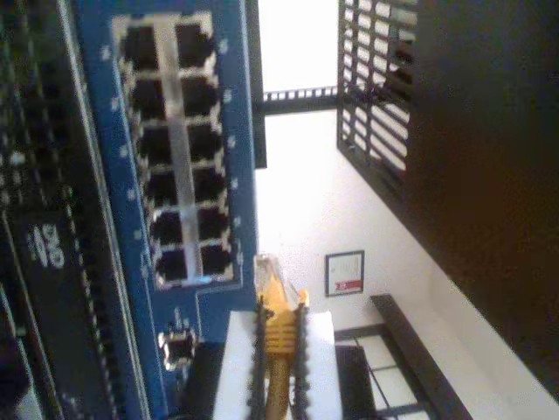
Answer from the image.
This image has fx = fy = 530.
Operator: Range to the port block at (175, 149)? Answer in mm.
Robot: 156 mm
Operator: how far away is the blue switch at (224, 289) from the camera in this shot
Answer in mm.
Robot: 183 mm
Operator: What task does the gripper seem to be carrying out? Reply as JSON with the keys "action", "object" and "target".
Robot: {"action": "plug in", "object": "yellow network cable", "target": "port on the blue panel"}
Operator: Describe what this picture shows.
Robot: A gripper with black ridged jaws holds a yellow network cable near a blue panel with two columns of network ports, with a white wall and a small framed sign behind.
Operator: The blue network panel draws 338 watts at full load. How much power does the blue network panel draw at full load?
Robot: The blue network panel draws 338 watts at full load.
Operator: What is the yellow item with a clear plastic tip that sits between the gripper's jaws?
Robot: It is a network cable with a clear plug on its end.
